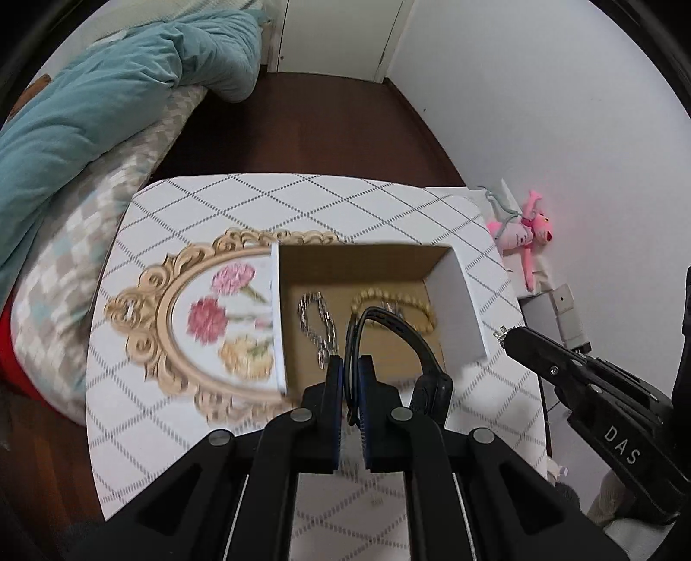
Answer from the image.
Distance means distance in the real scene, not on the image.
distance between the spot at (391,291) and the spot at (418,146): 133.2 cm
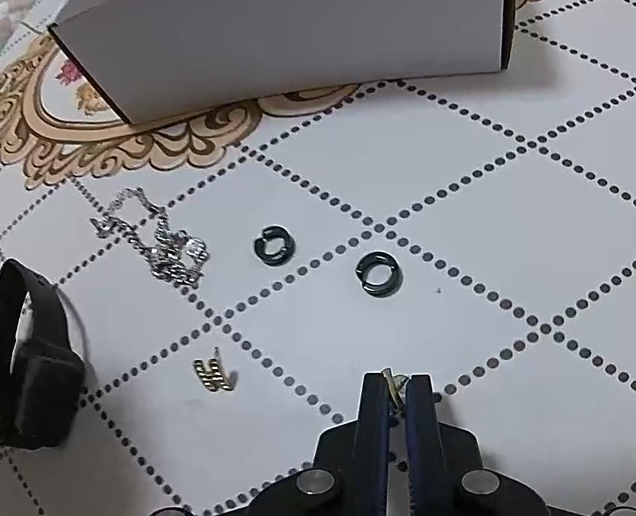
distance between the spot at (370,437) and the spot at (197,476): 7.8 cm
